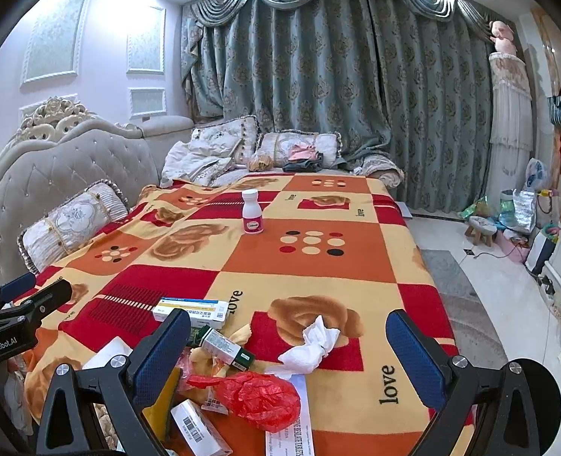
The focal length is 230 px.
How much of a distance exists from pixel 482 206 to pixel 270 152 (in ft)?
6.148

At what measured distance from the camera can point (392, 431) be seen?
14.4 centimetres

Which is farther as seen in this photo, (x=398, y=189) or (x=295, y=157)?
(x=398, y=189)

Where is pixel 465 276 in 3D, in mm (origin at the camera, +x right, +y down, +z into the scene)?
(1135, 271, 1069)

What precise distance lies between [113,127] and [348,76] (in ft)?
5.971

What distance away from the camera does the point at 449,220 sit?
5.779ft

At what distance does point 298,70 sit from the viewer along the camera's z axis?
157.9cm

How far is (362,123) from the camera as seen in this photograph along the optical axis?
5.424ft

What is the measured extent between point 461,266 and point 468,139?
1.297 metres

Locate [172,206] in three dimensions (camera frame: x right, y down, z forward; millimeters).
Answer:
(-511, -107, 1019)

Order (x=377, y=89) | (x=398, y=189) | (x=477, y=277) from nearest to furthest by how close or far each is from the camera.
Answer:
(x=477, y=277), (x=377, y=89), (x=398, y=189)

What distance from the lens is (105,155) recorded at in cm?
106.6

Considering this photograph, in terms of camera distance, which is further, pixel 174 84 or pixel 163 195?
pixel 174 84

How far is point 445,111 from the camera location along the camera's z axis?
1505 mm

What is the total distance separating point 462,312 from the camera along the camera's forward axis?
32.96 inches

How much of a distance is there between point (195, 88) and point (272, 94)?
83.5cm

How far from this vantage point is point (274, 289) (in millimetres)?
372

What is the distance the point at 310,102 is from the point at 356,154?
58.2 centimetres

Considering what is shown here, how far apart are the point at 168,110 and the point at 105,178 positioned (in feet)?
3.798

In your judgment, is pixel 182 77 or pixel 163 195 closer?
pixel 163 195

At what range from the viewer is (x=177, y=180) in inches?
55.59

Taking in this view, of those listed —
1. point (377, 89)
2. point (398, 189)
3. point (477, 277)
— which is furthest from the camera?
point (398, 189)

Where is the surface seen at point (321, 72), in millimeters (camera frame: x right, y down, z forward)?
(319, -1270, 1555)
